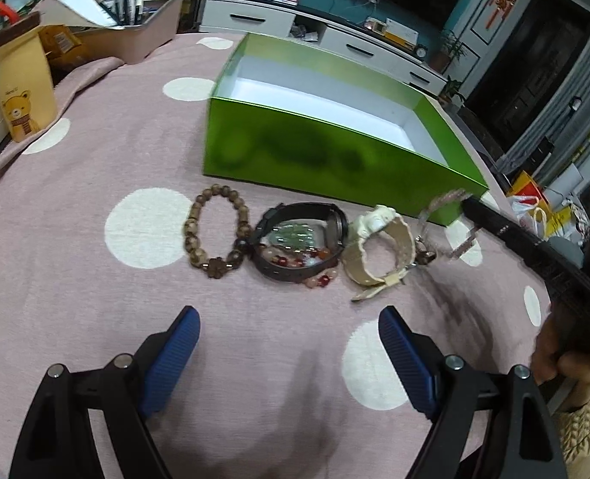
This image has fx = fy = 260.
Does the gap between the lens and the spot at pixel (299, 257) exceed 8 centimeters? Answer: yes
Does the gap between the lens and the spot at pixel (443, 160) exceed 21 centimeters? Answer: yes
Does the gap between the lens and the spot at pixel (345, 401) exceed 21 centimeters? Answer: no
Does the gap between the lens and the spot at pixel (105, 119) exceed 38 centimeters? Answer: no
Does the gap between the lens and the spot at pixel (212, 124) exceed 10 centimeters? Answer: yes
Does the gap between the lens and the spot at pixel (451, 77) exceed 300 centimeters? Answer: no
